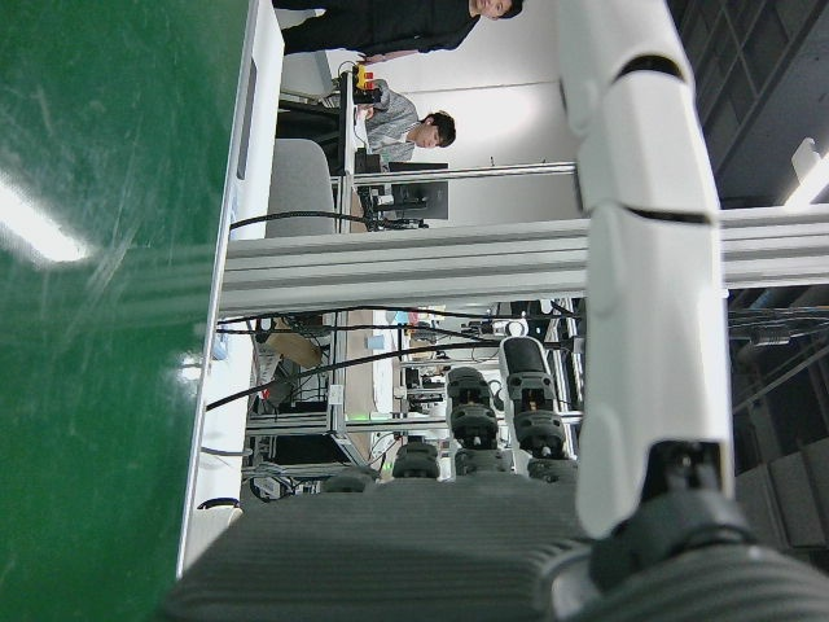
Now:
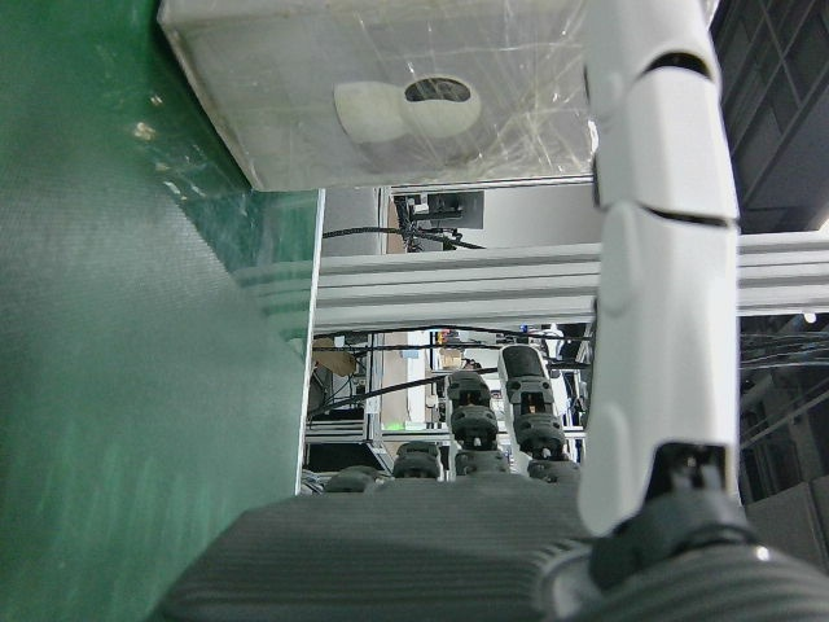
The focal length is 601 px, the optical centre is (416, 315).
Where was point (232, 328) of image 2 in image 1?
[100, 297]
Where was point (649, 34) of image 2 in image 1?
moved
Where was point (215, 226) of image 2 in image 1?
[74, 191]
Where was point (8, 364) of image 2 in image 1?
out of view
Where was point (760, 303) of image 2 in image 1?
hidden
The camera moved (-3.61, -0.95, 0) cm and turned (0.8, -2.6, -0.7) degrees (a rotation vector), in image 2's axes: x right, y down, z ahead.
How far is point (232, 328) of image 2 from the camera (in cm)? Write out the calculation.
In image 1: (100, 297)
Lens distortion: small
Corrected for the turn = (100, 297) rotated by (-0.8, 2.6, 0.7) degrees = (134, 302)
Parallax in x = 134 - 232 = -98 px
Pixels from centre = 134 - 416 = -282 px
Depth = (focal length * move right - pixels from centre * move ahead) / parallax = (601 * (-3.61) - (-282) * 0) / (-98) = (-2169.61 - 0) / (-98) = -2169.61 / (-98) = 22.1 cm
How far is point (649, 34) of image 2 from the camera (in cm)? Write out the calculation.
In image 1: it moved, so can't triangulate
Depth ≈ 7.7 cm
